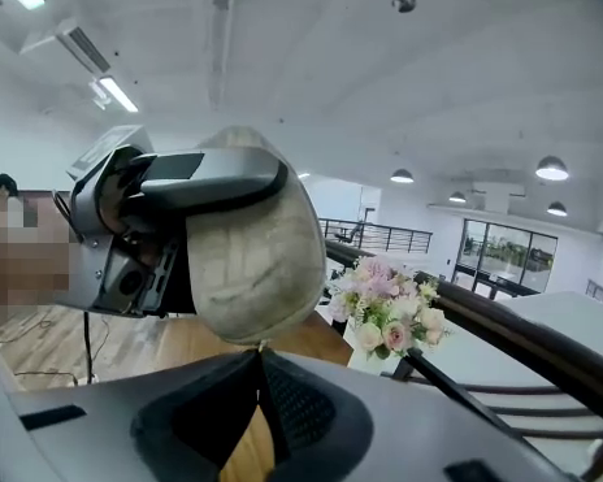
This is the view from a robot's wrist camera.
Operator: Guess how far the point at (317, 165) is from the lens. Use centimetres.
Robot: 447.1 centimetres
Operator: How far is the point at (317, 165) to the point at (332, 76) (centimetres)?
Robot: 200.5 centimetres
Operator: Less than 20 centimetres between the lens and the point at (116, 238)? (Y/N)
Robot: Y
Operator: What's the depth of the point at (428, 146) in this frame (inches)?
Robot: 161.4 inches
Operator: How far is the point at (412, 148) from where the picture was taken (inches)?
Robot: 171.8 inches
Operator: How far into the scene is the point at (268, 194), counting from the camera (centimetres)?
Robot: 11.0 centimetres
